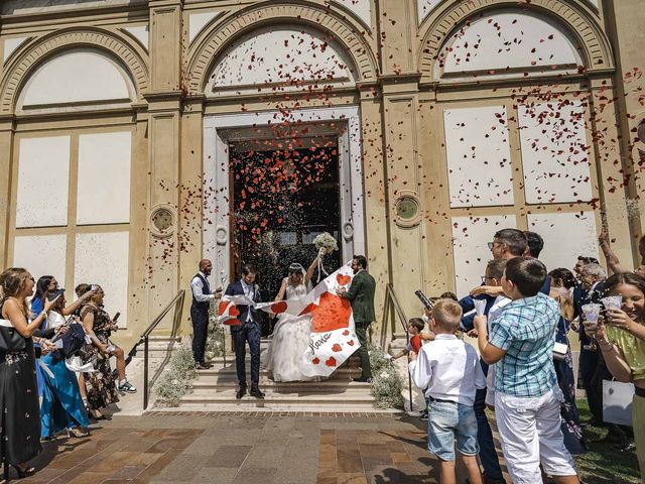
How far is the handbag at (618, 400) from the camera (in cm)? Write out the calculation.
Opposite edges: (618, 381), (618, 425)
Actual span ~ 29.6 cm
Span in the image = 425 - 381 = 44 px
Focal length ~ 460 px
Depth = focal length * actual span / span in the image = 460 * 29.6 / 44 = 309.5 cm
